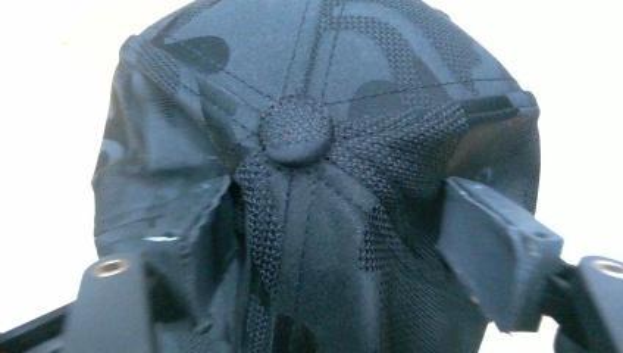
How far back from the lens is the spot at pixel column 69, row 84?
Estimated at 23.1 centimeters.
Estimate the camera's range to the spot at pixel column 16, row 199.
Maybe 20.9 centimeters.
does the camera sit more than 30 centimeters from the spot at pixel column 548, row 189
Nope.
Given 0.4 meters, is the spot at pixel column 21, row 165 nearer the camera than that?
Yep.
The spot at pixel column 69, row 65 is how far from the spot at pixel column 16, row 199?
They're about 10.2 centimeters apart.
